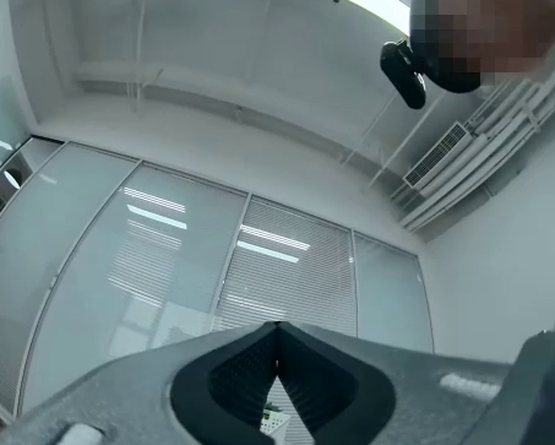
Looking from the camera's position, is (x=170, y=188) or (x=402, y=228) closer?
(x=170, y=188)

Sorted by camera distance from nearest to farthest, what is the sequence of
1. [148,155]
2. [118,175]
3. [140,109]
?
[118,175] → [148,155] → [140,109]

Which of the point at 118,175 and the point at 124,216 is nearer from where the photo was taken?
the point at 124,216

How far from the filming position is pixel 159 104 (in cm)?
212.7

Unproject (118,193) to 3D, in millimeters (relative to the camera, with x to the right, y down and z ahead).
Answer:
(-1319, -262, 1266)

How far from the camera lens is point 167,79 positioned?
174.7 centimetres

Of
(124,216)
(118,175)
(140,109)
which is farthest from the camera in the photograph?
(140,109)

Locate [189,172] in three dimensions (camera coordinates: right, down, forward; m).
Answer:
(-0.810, -0.469, 1.599)

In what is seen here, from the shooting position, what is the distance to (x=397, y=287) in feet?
5.383

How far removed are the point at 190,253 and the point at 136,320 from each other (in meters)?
0.557

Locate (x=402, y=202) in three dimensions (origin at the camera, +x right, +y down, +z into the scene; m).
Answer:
(1.886, -0.319, 2.480)

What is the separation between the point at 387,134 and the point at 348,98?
690mm

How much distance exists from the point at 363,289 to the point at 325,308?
17.79 inches

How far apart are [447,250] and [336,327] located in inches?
77.47

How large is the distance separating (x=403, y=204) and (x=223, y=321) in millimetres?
2811

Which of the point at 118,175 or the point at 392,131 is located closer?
the point at 118,175

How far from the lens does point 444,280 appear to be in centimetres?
179.1

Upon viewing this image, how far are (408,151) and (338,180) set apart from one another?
1087 mm

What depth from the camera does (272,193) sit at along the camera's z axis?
178.7 centimetres

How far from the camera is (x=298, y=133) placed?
2.386 m

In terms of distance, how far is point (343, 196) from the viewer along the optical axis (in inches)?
84.20

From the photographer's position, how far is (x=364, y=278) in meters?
1.564

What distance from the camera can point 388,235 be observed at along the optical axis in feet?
6.667
